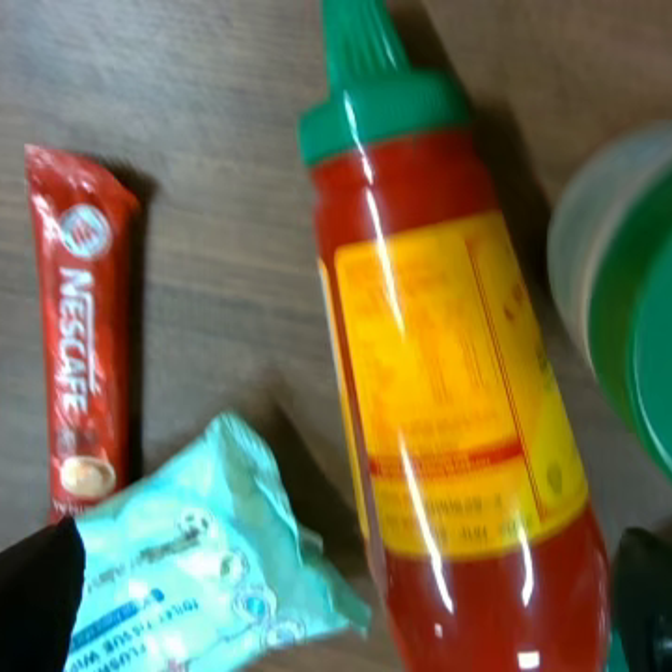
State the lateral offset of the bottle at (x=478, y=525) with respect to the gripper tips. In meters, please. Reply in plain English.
The side offset from the fingertips to the bottle at (x=478, y=525) works out to 0.029 m right.
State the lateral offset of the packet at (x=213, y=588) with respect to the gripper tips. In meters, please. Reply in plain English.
The side offset from the fingertips to the packet at (x=213, y=588) works out to 0.040 m left.
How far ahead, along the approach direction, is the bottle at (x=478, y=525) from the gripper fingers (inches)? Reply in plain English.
The forward distance from the fingertips along the approach axis to the bottle at (x=478, y=525) is 1.2 in.
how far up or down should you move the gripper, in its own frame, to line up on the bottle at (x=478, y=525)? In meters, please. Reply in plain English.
The gripper's vertical error to the bottle at (x=478, y=525), expressed in its own frame, is 0.022 m down.
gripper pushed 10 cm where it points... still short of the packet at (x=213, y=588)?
no
